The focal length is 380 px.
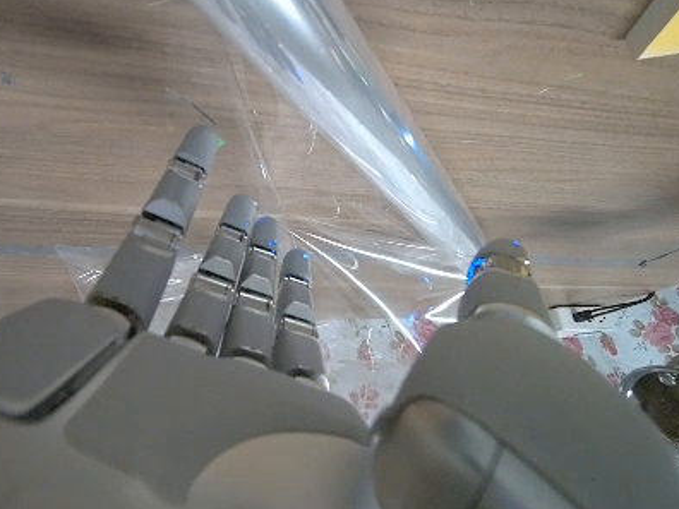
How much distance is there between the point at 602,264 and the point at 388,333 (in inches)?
13.41

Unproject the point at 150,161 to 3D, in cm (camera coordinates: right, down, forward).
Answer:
(-13.7, -6.2, 25.9)

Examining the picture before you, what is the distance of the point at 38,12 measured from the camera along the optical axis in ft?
0.53

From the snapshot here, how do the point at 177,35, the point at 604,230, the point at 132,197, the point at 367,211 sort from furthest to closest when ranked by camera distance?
1. the point at 604,230
2. the point at 367,211
3. the point at 132,197
4. the point at 177,35

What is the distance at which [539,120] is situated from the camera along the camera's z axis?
300 millimetres

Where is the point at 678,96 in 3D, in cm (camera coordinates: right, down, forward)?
(22.8, -9.9, 30.4)

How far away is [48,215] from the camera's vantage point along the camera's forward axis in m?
0.29

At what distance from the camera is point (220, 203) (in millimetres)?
317

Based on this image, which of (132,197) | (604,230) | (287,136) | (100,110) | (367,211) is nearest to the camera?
(100,110)

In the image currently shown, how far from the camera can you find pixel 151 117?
226 millimetres

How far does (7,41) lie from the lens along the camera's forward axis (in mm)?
168

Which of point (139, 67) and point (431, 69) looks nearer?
point (139, 67)

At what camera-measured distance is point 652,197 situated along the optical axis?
0.45 metres

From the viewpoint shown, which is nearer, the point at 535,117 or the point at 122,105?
the point at 122,105

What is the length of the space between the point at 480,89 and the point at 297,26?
148mm

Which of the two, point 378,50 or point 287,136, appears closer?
point 378,50

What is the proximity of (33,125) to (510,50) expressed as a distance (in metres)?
0.29

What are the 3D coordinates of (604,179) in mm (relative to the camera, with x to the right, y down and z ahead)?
(238, -63, 395)

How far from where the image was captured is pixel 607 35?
24.3 centimetres

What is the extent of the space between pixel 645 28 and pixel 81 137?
1.081ft

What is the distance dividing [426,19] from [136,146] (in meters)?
0.19

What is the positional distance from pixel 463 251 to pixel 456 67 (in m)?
0.18

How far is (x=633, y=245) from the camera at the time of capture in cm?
58.1
